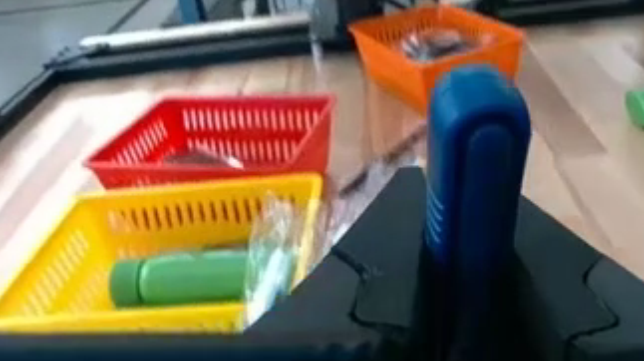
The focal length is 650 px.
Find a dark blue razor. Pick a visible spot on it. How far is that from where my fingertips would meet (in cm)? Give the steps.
Where the fingertips would meet: pixel (450, 215), depth: about 11.0 cm
Dark blue razor: pixel (477, 168), depth: about 7.2 cm
Ahead = object depth - fingertip depth = 7.2 - 11.0 = -3.8 cm
Right of the fingertips: about -0.1 cm
Down from the fingertips: about -1.2 cm
Distance = sqrt(ahead^2 + right^2 + down^2) = sqrt((-3.8)^2 + (-0.1)^2 + (-1.2)^2) = 4.0 cm
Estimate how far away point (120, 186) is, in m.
0.454
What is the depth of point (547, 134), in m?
0.544
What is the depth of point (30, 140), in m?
0.656
